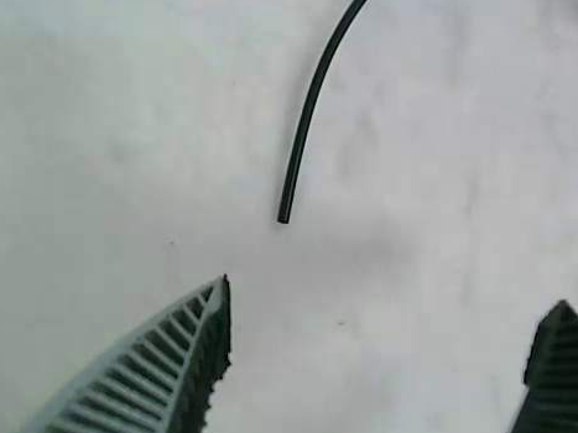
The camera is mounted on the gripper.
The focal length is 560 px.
### Estimate the distance from the camera to the point at column 284, row 193. Measure in inches. Return JSON.
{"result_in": 6.6}

### Need depth of the point at column 550, row 99 from the camera. Measure in inches. Return JSON.
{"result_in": 6.5}

### How far from the camera would you say the point at column 569, row 193 is (inches)? Return JSON.
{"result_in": 6.3}

### Q: distance between the point at column 545, row 308 and the point at column 550, row 99 (inches)? Return JSON.
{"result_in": 2.3}

